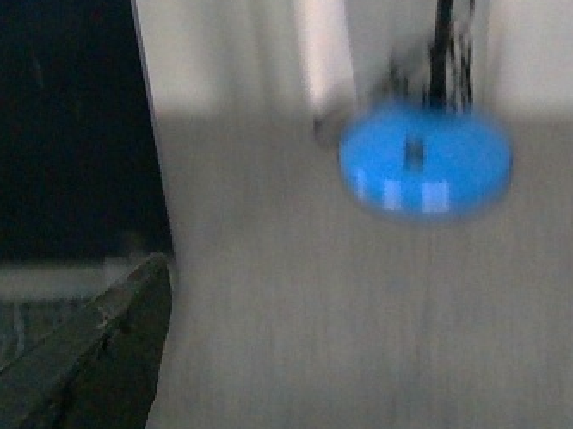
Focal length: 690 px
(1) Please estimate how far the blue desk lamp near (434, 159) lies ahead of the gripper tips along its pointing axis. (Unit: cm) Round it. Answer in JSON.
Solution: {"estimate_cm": 36}
